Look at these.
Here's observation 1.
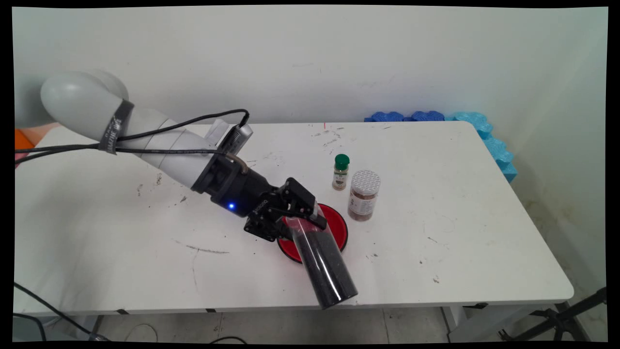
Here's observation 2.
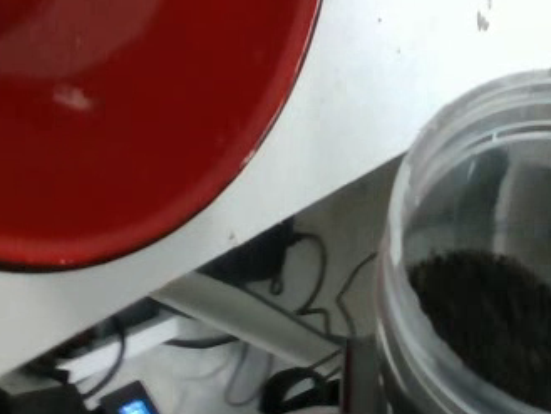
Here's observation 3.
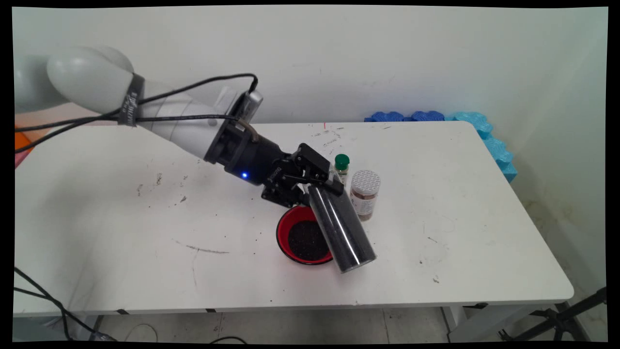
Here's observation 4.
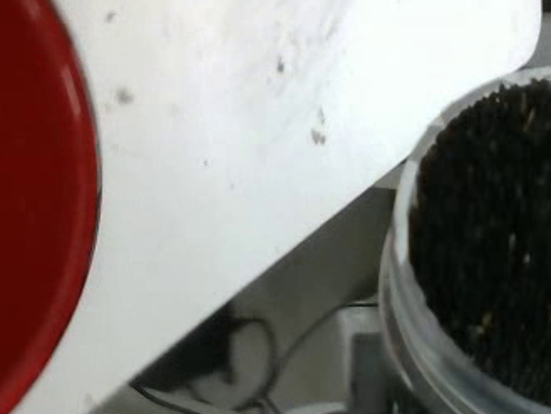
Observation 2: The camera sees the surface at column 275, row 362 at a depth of 133.4cm.
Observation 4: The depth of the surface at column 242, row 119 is 45.2cm.
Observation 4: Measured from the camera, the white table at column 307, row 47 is 48.5cm away.
